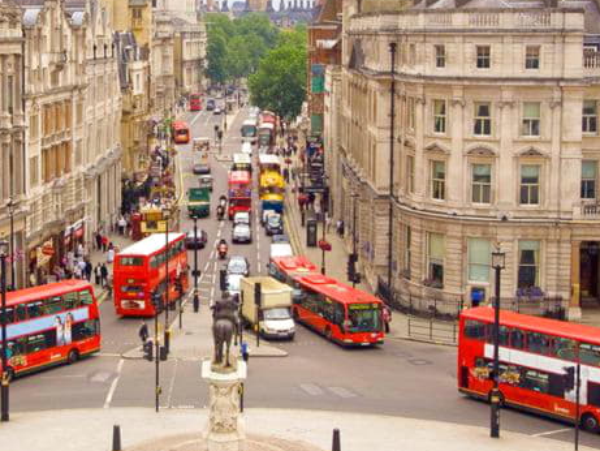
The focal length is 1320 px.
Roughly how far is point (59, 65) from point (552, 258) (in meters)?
29.9

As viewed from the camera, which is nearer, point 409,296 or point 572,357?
point 572,357

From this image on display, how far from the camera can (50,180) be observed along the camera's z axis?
2821 inches

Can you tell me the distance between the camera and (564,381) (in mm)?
42615

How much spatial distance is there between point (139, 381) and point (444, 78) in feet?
68.1

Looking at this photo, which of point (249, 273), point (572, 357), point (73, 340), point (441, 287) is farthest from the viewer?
point (249, 273)

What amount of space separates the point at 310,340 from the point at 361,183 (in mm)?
19712

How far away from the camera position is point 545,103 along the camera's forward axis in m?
58.8

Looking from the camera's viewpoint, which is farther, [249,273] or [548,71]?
[249,273]

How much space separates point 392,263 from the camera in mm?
65442

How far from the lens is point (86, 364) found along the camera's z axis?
51.3m

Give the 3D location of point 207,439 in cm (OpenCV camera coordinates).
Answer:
(-249, 578, 3569)

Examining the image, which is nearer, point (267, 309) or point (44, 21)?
point (267, 309)

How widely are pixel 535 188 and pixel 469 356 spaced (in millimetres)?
15517

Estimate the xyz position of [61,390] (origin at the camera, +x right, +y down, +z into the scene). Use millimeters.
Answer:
(-8480, 5880, 46763)

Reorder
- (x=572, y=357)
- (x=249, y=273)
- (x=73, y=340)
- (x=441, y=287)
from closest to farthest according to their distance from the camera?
(x=572, y=357) → (x=73, y=340) → (x=441, y=287) → (x=249, y=273)

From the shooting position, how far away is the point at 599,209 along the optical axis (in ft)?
195

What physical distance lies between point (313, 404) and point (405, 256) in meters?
19.4

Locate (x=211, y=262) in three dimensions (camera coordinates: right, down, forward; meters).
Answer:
(-5.21, 2.19, 77.93)

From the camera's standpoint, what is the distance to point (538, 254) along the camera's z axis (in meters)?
59.5

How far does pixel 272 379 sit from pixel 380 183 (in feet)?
67.7

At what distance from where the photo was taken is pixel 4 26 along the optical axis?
62.3 meters

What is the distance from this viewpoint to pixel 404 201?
63.3m
